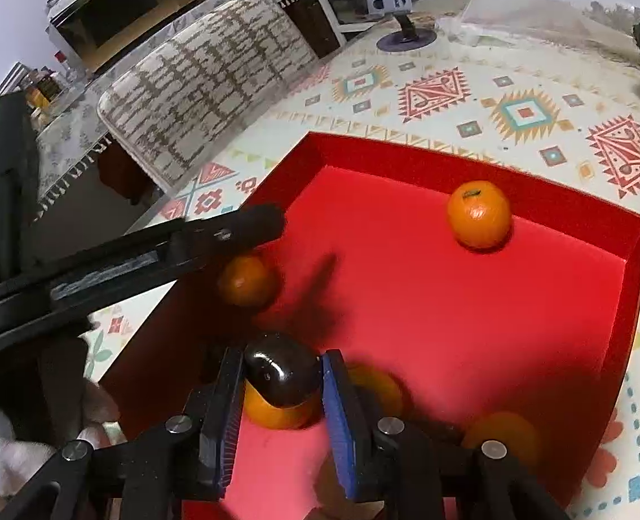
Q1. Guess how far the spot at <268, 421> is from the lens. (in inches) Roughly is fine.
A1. I'd estimate 6 inches.

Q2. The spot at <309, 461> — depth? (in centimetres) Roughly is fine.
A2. The depth is 14 centimetres.

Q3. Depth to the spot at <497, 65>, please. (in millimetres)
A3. 277 millimetres from the camera.

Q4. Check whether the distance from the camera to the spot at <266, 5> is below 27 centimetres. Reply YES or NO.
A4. NO

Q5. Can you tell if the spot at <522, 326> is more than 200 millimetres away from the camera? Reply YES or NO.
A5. NO

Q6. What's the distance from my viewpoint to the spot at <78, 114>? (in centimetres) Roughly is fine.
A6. The depth is 81 centimetres.

